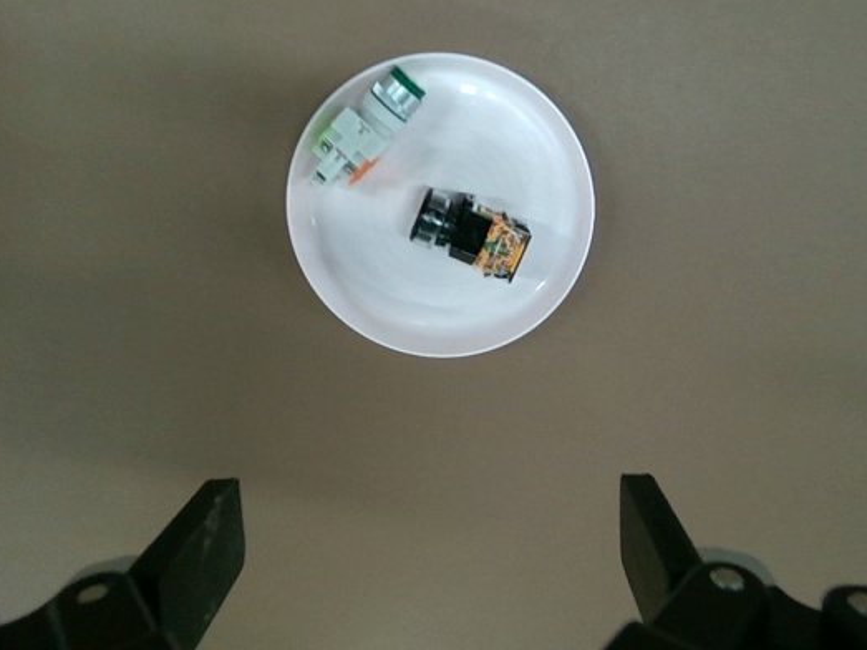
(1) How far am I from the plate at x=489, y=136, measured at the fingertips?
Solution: 10.0 inches
